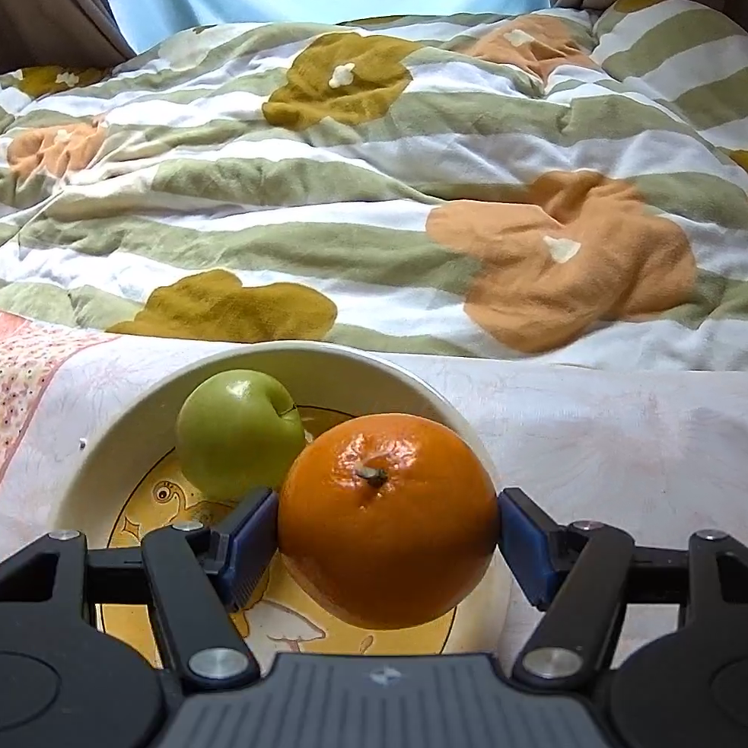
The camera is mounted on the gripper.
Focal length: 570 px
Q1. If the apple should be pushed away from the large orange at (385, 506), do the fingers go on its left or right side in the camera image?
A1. right

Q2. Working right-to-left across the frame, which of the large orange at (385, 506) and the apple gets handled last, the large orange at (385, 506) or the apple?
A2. the apple

